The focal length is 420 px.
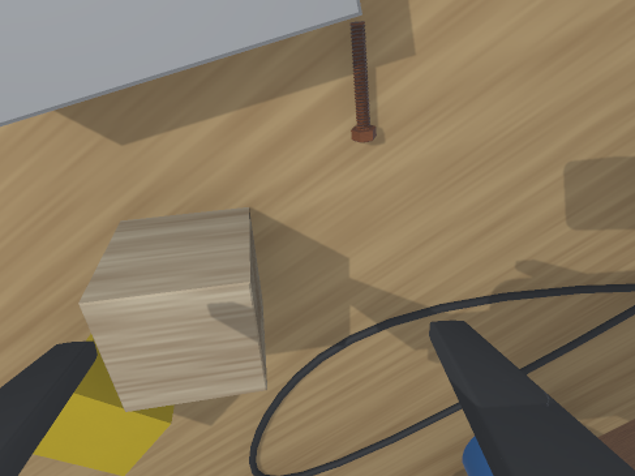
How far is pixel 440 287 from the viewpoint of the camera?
0.20 meters

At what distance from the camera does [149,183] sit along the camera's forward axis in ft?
0.49

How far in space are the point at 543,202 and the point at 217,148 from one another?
13.6 cm

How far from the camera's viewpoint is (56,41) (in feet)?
0.32

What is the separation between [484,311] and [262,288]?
0.11m

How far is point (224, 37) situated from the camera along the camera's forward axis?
101 mm

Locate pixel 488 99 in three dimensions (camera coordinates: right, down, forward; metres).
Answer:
(0.062, -0.050, 0.151)

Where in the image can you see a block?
(179,309)

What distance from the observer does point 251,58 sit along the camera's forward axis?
13.3 cm

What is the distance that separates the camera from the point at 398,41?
0.14m

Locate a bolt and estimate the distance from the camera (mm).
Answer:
(361, 85), 136 mm

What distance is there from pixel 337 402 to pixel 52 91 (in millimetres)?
192

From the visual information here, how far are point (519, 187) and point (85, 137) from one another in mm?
164

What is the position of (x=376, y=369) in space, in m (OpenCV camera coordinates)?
(0.030, 0.067, 0.220)

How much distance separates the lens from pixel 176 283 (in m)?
0.12

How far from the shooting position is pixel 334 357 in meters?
0.21
